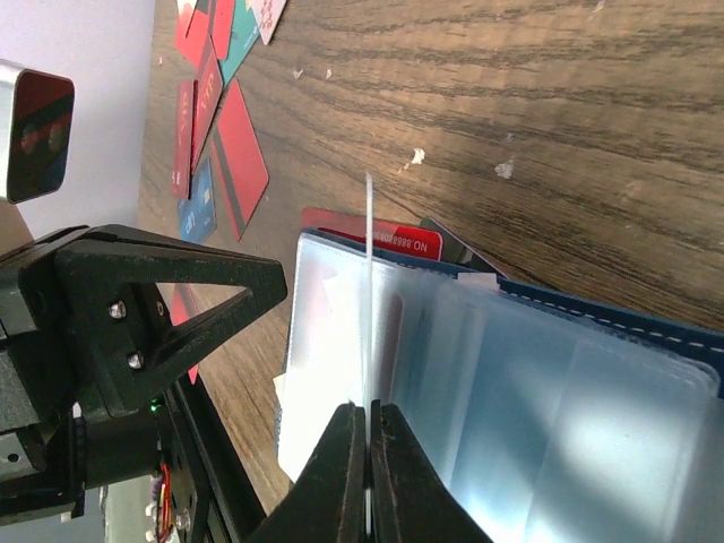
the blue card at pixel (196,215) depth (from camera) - 0.325 m
